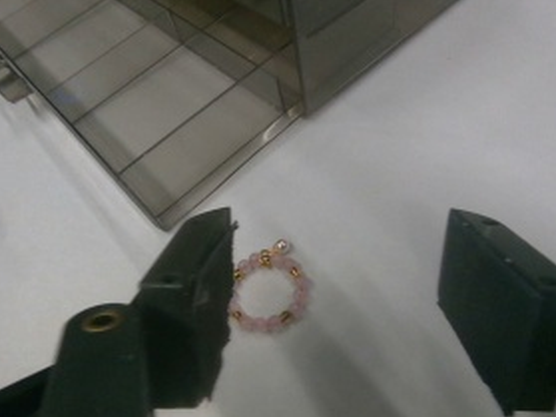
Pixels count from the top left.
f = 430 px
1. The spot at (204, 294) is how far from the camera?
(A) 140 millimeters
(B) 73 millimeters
(B) 73 millimeters
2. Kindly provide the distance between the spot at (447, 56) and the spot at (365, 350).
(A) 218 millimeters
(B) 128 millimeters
(B) 128 millimeters
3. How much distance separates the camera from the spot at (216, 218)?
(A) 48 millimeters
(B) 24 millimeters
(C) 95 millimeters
(C) 95 millimeters
